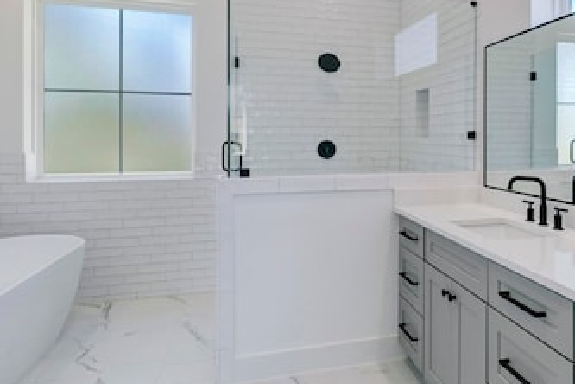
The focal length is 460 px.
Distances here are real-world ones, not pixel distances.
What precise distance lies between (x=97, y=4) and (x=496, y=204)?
137 inches

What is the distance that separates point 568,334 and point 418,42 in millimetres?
2394

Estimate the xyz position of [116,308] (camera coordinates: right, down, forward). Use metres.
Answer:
(-1.21, 0.84, 3.95)

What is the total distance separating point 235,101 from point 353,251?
1.13m

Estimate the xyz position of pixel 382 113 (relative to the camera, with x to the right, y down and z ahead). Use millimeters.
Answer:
(679, -558, 3161)

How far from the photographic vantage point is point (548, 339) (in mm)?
1302

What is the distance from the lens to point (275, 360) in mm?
2693

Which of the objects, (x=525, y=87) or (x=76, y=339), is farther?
(x=76, y=339)

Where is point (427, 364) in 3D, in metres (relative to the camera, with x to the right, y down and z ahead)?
(0.70, 0.84, 2.29)

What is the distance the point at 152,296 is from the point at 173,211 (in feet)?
2.24

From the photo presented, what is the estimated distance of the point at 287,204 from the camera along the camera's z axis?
2.61 m

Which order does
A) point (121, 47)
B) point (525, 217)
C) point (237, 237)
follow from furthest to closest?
point (121, 47)
point (237, 237)
point (525, 217)

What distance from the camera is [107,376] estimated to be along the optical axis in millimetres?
2902

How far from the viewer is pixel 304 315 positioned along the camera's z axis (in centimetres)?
270

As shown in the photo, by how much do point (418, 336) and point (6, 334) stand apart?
190 cm

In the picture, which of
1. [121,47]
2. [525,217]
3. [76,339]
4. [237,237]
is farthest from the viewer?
[121,47]

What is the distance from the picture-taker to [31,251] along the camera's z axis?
11.8 feet

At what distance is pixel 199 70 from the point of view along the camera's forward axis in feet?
13.0

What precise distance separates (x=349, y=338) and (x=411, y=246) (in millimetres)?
659

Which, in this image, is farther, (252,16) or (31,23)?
(31,23)

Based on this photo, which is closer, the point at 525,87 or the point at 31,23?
the point at 525,87

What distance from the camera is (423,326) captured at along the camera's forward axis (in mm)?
2316

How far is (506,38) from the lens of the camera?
2342mm
